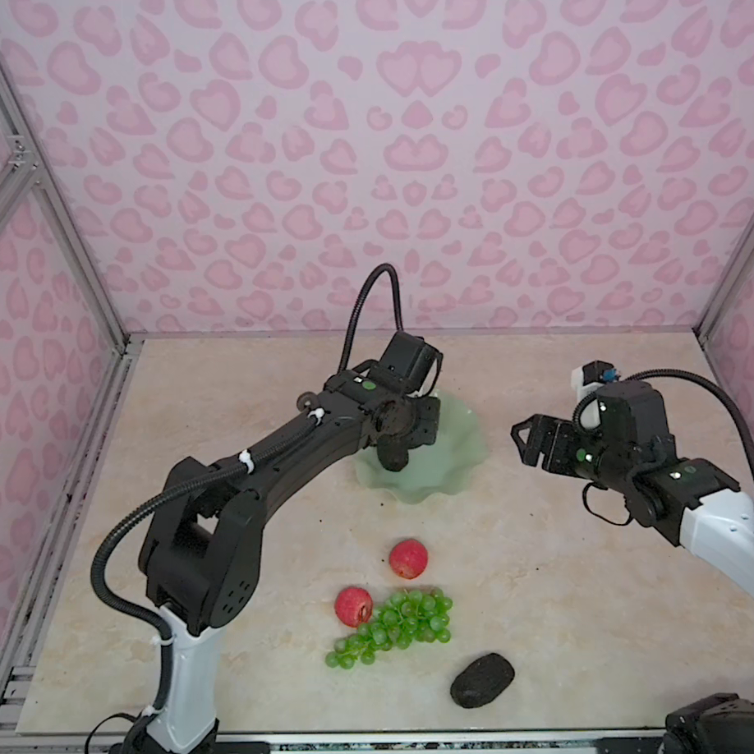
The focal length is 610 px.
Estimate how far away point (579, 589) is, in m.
0.904
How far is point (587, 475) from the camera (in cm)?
72.7
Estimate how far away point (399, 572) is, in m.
0.896
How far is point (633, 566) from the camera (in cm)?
92.3
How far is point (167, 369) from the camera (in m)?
1.189
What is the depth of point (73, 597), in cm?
90.4
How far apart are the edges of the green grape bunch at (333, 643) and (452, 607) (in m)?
0.169
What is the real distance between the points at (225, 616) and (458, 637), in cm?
43.3
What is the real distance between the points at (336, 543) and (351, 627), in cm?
14.0
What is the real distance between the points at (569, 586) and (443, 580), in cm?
18.5
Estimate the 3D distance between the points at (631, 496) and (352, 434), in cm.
29.1
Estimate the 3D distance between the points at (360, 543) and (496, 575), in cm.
20.9
